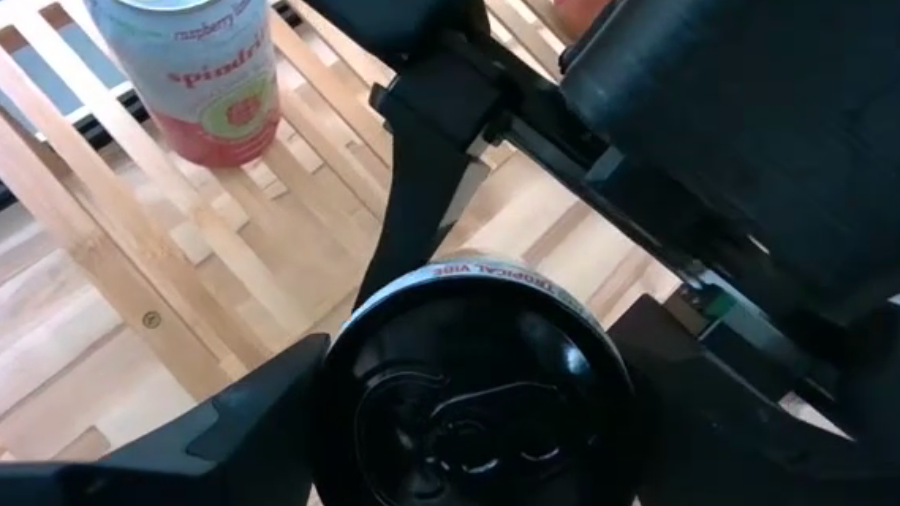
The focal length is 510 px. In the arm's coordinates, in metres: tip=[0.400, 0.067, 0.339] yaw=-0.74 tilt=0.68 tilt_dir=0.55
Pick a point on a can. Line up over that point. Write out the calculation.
Can: at (184, 27)
Where the gripper would land: (466, 358)
Gap right in the image ≈ -0.082 m
Gap up in the image ≈ 0.118 m
Image right, in the arm's axes = (cos(yaw), sin(yaw)) = (cos(-0.74), sin(-0.74)) = (0.738, -0.674)
Image up, in the arm's axes = (-sin(yaw), cos(yaw)) = (0.674, 0.738)
Move = gap right × image right + gap up × image up = -0.082 × (0.738, -0.674) + 0.118 × (0.674, 0.738) = (0.019, 0.142) m
Target = tip + move = (0.400, 0.067) + (0.019, 0.142) = (0.419, 0.209) m
Length of the move = √(0.019² + 0.142²) = 0.143 m
Already lined up (within 0.02 m)? 0.143 ≥ 0.02, so no
